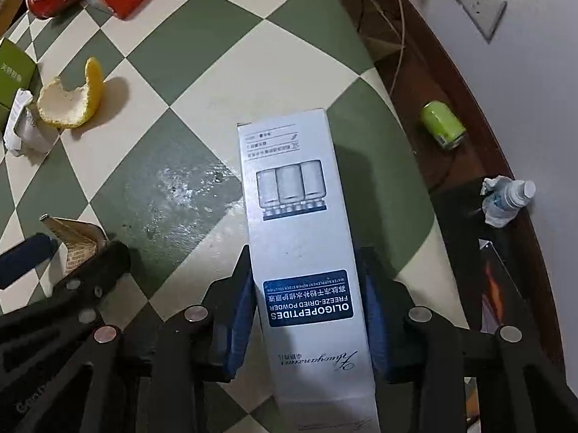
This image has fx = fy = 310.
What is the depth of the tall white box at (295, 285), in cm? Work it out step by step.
Physical size ≈ 3.2 cm
Endpoints: (257, 292), (358, 275)
Size in pixels = √((358 - 257)² + (292 - 275)²) = 102 px
Distance from the camera = focal length · physical size / size in pixels = 310 · 3.2 / 102 = 9.7 cm
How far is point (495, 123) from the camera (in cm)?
47.4
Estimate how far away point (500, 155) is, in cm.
48.0
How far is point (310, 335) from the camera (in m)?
0.087
